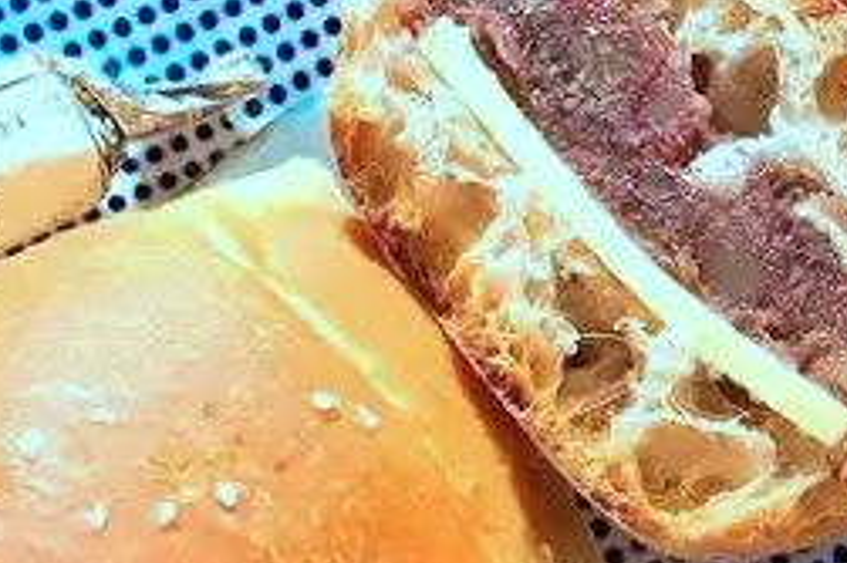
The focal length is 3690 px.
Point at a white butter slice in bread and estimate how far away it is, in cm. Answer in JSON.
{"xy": [629, 251], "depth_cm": 37.2}
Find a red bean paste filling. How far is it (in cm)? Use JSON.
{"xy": [652, 153], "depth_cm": 37.8}
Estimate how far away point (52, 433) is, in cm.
35.2
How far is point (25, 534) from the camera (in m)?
0.348
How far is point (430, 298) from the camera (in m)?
0.379
